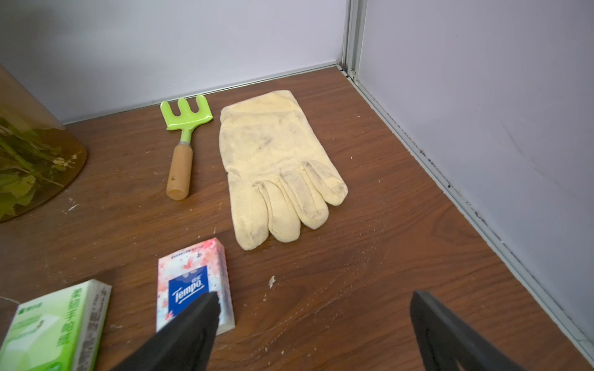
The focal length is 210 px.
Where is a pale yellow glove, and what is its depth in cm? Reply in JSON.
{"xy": [283, 176], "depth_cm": 27.2}
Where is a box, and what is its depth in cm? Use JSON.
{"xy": [192, 269], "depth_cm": 18.9}
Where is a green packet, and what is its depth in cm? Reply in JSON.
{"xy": [71, 345], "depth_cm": 16.0}
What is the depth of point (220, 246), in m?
0.214
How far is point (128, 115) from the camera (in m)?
0.403
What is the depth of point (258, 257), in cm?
22.4
